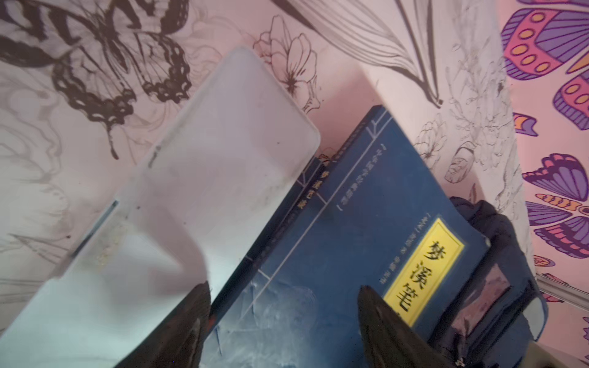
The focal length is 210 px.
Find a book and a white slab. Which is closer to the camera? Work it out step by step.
Book: pixel (379, 230), depth ~ 13.4 cm
White slab: pixel (199, 200), depth ~ 9.2 cm
Depths: 9.2 < 13.4
Answer: white slab
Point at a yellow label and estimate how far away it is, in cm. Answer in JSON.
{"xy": [422, 275], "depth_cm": 14.6}
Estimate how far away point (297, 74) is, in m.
0.131
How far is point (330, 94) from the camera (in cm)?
14.6
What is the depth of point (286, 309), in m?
0.115
